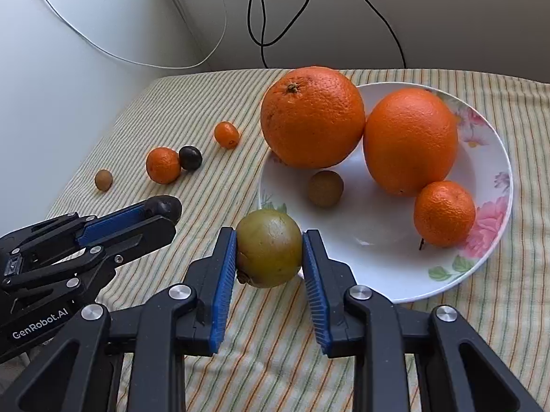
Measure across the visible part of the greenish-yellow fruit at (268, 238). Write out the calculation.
Actual size ≈ 3.4 cm
Opposite edges: (268, 208), (270, 288)
Apparent size = √((270 - 268)² + (288 - 208)²) = 80 px
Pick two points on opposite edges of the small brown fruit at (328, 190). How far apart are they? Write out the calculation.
Actual size ≈ 2.6 cm
Opposite edges: (307, 190), (343, 190)
Apparent size = 343 - 307 = 36 px
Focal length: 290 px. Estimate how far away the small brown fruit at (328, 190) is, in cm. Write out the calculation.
Distance from the camera = focal length · actual size / apparent size = 290 · 2.6 / 36 = 20.9 cm
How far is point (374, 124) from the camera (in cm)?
17.2
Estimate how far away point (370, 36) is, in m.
0.409
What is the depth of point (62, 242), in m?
0.156
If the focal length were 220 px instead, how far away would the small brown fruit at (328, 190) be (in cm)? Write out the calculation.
Distance from the camera = focal length · actual size / apparent size = 220 · 2.6 / 36 = 15.9 cm
